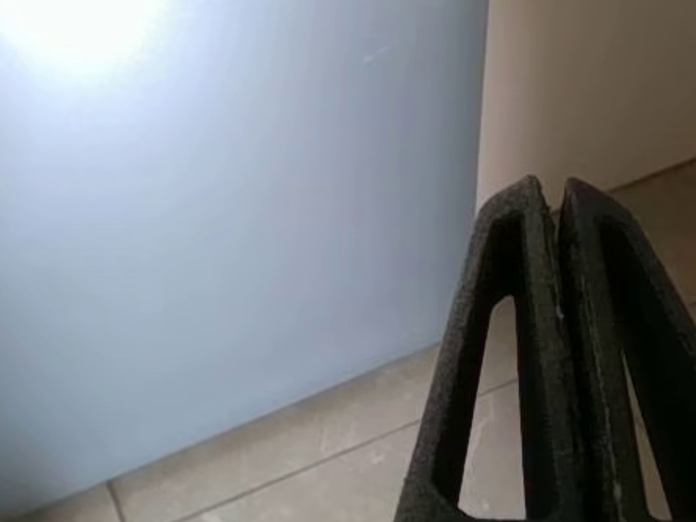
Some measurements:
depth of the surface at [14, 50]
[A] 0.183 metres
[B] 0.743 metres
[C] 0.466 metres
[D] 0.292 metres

B

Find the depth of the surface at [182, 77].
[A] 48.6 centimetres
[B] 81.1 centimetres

B

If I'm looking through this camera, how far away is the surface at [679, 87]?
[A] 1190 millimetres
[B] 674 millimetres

A

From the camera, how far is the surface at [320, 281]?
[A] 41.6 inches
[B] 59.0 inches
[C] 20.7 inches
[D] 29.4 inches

A

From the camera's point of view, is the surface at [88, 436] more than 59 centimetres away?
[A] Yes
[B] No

A

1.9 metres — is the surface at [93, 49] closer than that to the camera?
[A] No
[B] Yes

B

